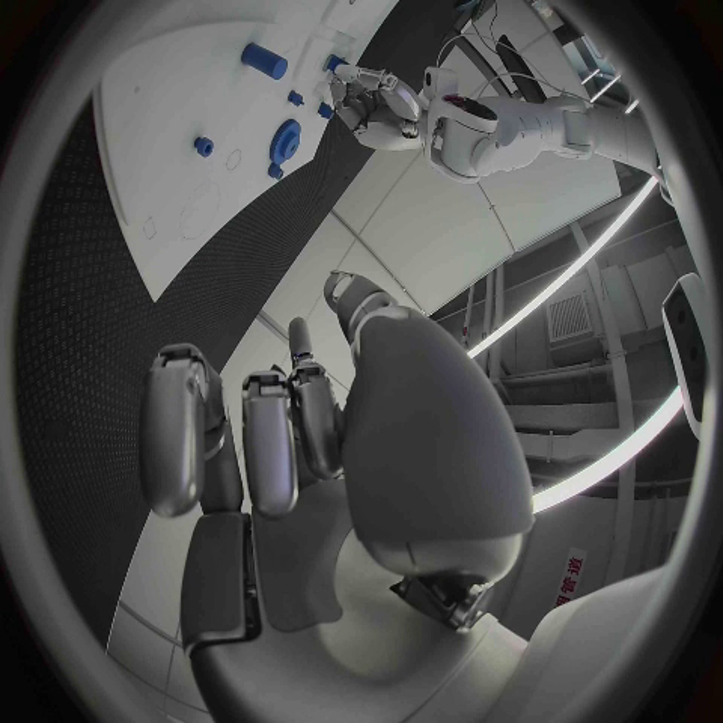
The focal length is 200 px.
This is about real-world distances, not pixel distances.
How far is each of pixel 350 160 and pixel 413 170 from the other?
861 millimetres

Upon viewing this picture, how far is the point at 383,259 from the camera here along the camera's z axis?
155.6 centimetres

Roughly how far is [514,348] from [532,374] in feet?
2.322

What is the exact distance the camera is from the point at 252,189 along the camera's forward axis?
0.811ft

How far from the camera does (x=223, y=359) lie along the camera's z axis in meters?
0.672

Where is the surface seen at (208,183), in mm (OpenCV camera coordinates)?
(-164, -159, 156)

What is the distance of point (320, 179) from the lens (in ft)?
1.708

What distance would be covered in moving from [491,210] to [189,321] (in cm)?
181.5

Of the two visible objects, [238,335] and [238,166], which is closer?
[238,166]

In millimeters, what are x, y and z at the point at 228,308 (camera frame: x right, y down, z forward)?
(-337, -114, 465)

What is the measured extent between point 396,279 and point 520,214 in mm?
1128

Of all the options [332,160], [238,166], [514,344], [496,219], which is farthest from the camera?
[514,344]

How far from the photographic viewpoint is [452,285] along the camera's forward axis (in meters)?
1.540

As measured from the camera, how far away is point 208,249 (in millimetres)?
243

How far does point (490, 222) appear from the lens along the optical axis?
4.007ft

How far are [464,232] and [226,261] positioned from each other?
63.17 inches

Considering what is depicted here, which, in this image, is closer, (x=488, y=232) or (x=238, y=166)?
(x=238, y=166)

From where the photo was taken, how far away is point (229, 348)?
68.3 cm

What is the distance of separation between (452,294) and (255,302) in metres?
1.468

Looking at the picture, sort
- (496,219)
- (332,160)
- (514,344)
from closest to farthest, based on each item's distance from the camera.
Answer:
(332,160), (496,219), (514,344)

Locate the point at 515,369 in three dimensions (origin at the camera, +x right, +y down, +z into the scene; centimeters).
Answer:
(227.9, 9.0, 238.9)

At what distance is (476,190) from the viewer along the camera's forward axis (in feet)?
3.768
